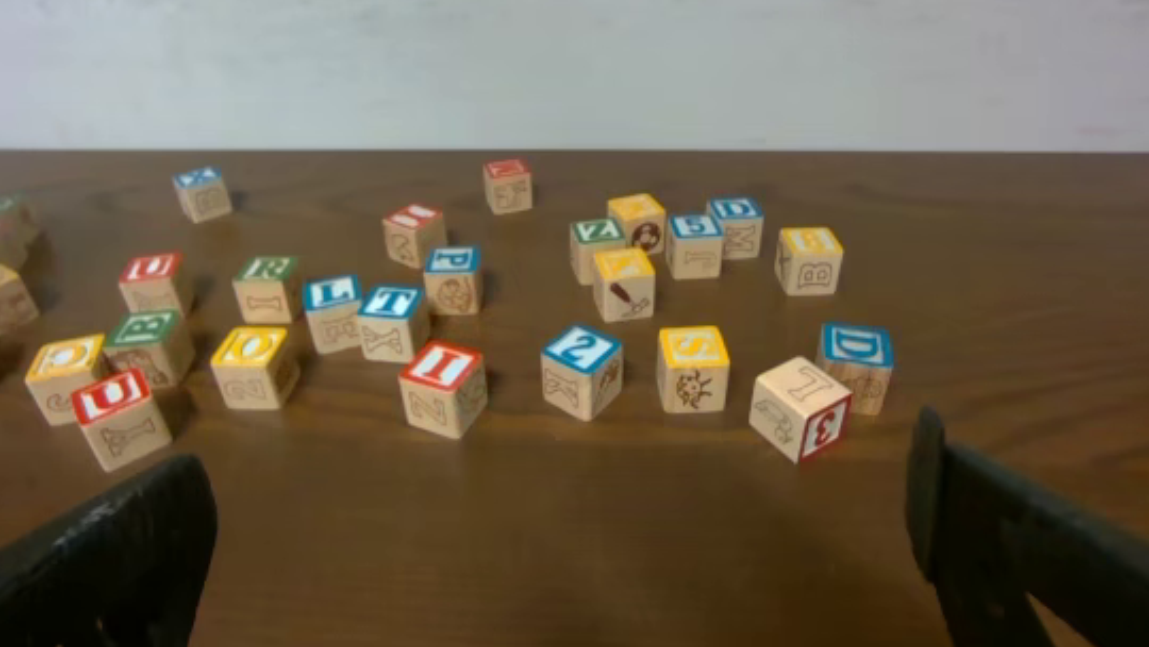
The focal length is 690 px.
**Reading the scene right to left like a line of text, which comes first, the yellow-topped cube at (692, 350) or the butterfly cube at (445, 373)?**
the yellow-topped cube

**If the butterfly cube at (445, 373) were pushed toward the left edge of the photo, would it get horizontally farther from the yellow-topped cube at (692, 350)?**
yes

